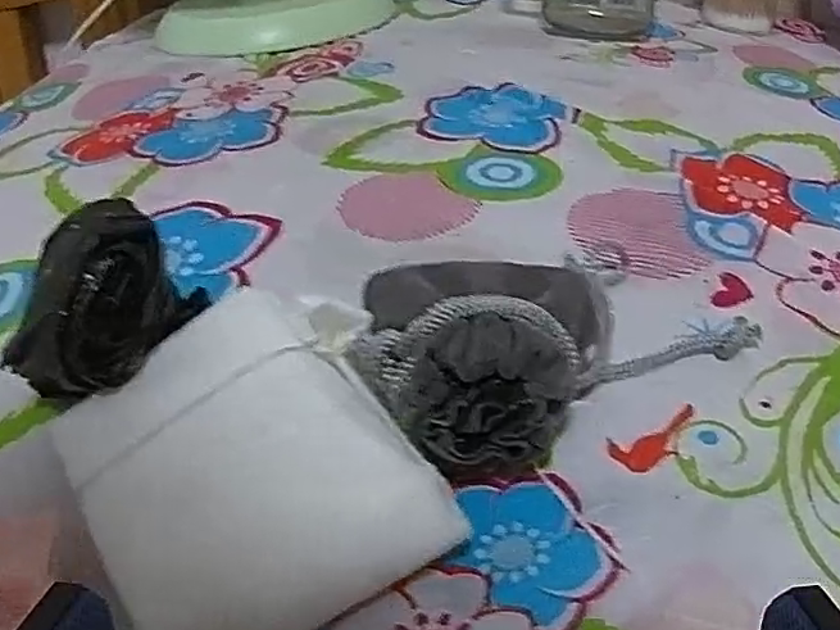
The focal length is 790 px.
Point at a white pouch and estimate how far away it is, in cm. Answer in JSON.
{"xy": [245, 488], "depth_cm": 15.4}
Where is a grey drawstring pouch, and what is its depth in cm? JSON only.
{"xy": [480, 354], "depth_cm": 16.6}
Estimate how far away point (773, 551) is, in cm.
16.4
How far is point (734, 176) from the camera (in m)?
0.308
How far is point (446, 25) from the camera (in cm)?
49.8
